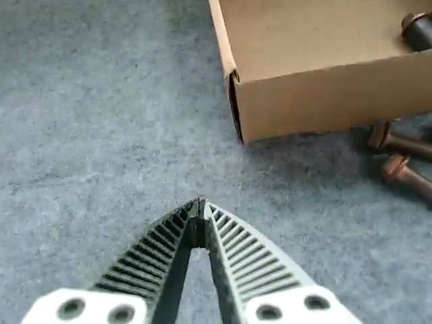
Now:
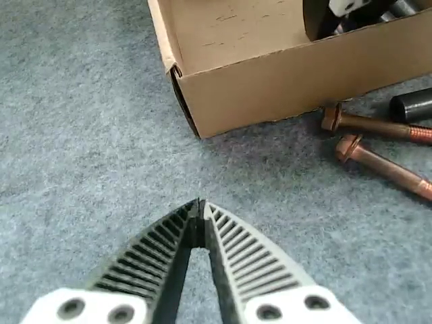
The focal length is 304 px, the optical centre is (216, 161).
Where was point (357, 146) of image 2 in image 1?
[404, 167]
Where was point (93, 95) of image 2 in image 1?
[140, 90]
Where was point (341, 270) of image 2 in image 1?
[377, 288]
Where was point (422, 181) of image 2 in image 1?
out of view
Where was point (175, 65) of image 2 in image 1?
[234, 70]
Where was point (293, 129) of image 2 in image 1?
[338, 143]
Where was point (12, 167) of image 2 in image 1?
[58, 151]
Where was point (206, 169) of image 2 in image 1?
[247, 173]
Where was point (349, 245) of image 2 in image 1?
[387, 265]
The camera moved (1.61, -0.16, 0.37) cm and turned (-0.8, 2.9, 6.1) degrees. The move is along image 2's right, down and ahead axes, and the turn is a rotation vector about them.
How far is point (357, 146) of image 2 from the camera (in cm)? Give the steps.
In image 1: (404, 167)
Lens distortion: small
Without the rotation = (404, 167) rotated by (0.8, -2.9, -6.1) degrees = (383, 144)
Parallax in x = 383 - 357 = 26 px
Pixels from centre = 383 - 216 = 167 px
Depth = (focal length * move right - pixels from centre * move ahead) / parallax = (304 * 1.61 - 167 * 0.37) / 26 = (489.44 - 61.79) / 26 = 427.65 / 26 = 16.4 cm
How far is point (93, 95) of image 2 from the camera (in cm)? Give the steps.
In image 1: (140, 90)
Lens distortion: small
Without the rotation = (140, 90) rotated by (0.8, -2.9, -6.1) degrees = (116, 94)
Parallax in x = 116 - 93 = 23 px
Pixels from centre = 116 - 216 = -100 px
Depth = (focal length * move right - pixels from centre * move ahead) / parallax = (304 * 1.61 - (-100) * 0.37) / 23 = (489.44 - (-37)) / 23 = 526.44 / 23 = 22.9 cm
